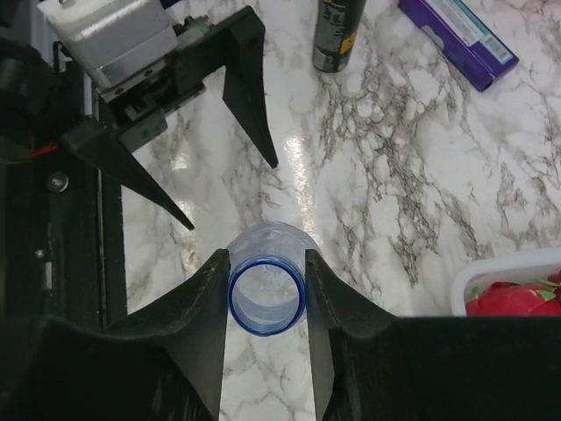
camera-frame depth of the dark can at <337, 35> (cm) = 43
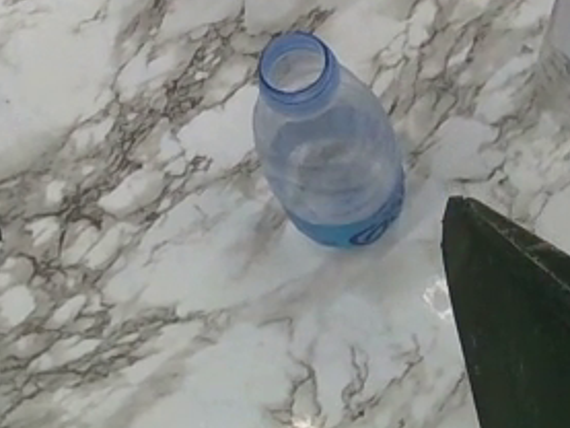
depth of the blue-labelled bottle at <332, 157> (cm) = 33
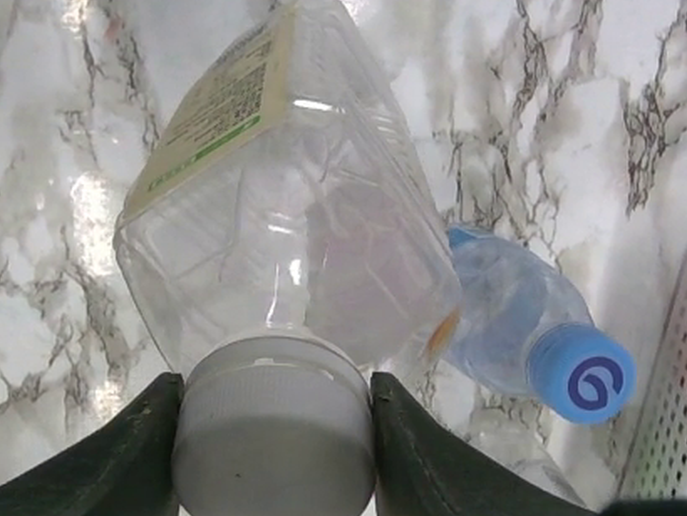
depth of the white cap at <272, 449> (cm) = 12
